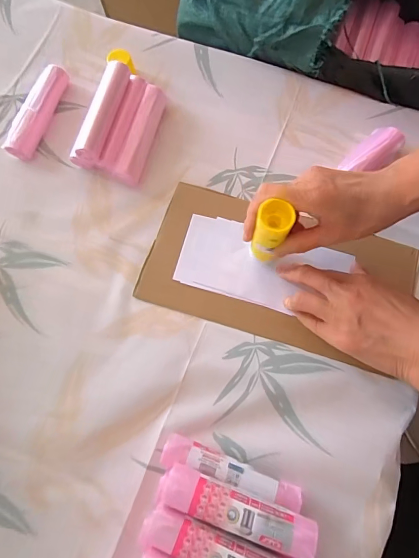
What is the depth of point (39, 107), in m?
0.436
